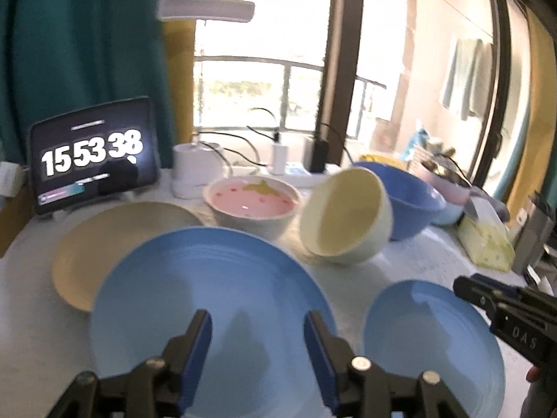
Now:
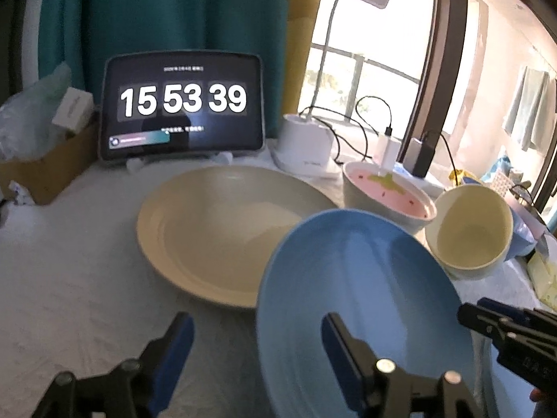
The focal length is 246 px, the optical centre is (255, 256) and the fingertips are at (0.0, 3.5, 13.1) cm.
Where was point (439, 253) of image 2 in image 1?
[318, 243]
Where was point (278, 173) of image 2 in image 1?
[160, 203]
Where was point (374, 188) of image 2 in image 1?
[250, 197]
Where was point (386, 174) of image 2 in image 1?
[261, 181]
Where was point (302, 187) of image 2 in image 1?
[180, 212]
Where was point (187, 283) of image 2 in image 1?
[90, 308]
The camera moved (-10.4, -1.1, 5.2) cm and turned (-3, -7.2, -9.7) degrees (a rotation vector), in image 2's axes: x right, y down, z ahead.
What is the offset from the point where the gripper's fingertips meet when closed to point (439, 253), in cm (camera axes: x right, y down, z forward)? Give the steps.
Same point in image 1: (318, 243)
Lens distortion: too large to triangulate
Estimated depth ~ 23.7 cm
Right of the camera ~ 22.4 cm
Down from the camera ~ -0.3 cm
Offset = (right, down, depth) - fingertips = (22.4, -0.3, 23.7) - (0.0, 3.5, 13.1) = (22.4, -3.8, 10.6) cm
Between the fingers? no
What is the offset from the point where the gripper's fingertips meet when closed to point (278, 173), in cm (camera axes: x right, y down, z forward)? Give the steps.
Same point in image 1: (160, 203)
Lens distortion: too large to triangulate
Estimated depth ~ 27.7 cm
Right of the camera ~ 2.7 cm
Down from the camera ~ -9.7 cm
Offset = (right, down, depth) - fingertips = (2.7, -9.7, 27.7) - (0.0, 3.5, 13.1) = (2.7, -13.2, 14.6) cm
Between the fingers? no
